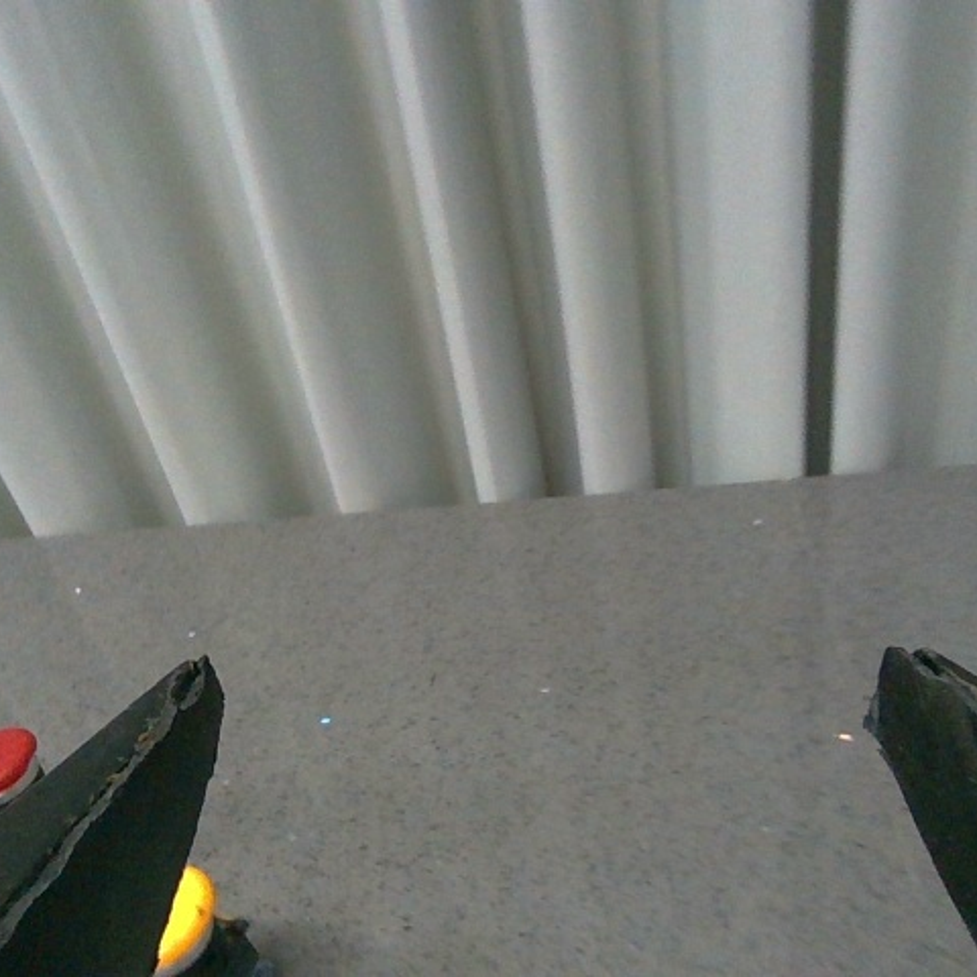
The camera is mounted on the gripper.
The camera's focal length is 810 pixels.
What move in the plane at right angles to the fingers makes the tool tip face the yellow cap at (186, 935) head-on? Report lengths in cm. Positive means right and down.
(-10.1, 19.9)
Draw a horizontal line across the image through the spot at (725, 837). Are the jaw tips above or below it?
above
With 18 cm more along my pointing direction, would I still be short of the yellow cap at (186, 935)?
no
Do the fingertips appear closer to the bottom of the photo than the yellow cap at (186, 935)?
no
